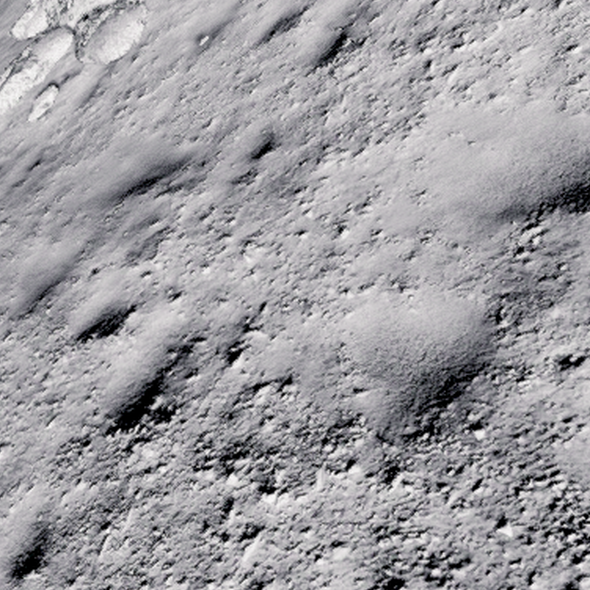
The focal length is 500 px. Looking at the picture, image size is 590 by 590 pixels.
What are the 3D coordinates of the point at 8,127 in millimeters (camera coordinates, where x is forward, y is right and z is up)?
(8403, -5074, 2945)

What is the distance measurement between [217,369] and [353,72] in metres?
3.34

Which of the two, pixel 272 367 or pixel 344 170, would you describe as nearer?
pixel 272 367

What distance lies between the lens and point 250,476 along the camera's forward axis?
10.6 ft

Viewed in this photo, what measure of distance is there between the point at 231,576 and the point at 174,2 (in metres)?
8.07

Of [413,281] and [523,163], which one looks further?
[523,163]

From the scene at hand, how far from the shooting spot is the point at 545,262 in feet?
11.4

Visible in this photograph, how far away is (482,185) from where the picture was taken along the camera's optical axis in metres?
4.00

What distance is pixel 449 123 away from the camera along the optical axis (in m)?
4.47

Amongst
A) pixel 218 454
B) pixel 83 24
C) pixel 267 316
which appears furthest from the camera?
pixel 83 24

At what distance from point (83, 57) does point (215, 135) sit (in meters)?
4.18

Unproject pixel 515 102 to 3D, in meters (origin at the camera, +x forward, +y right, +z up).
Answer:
(4.36, 1.69, 1.49)

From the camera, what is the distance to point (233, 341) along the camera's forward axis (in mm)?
3910

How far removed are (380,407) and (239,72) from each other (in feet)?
15.1

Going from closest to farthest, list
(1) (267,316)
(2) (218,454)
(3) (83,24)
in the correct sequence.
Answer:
1. (2) (218,454)
2. (1) (267,316)
3. (3) (83,24)

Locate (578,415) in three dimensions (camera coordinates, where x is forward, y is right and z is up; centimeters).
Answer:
(291, 149, -66)

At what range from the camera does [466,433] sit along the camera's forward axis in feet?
9.89

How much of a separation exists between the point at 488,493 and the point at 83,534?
2.69m

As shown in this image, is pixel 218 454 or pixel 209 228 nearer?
pixel 218 454

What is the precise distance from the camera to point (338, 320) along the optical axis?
3717 millimetres

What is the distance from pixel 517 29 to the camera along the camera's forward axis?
4.76 m

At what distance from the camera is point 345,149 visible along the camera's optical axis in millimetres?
4718

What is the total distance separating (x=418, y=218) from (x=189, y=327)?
1994mm
